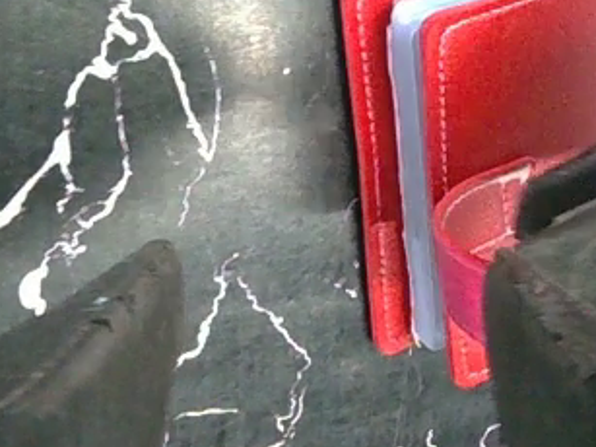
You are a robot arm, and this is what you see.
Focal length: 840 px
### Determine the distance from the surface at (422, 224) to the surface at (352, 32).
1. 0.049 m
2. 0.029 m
1. 0.049 m

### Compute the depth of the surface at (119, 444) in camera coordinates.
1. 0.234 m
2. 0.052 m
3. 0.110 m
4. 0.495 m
3. 0.110 m

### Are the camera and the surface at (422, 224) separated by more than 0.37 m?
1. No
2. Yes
1. No

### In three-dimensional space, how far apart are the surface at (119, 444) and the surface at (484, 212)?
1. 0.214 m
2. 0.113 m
2. 0.113 m

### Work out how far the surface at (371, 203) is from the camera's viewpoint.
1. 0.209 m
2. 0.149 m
1. 0.209 m

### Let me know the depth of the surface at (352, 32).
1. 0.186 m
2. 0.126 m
1. 0.186 m

